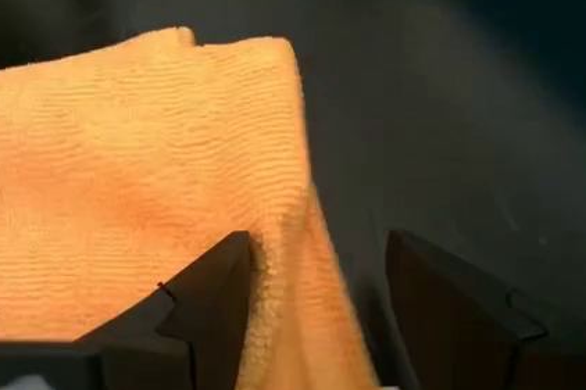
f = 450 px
Q1. how far ahead along the gripper direction is the cloth at x=65, y=210
Give it in inches.
A1. 0.9 inches

Q2. In this wrist-cam shot, is the cloth at x=65, y=210 right of the fingers? True or false?
A2. false

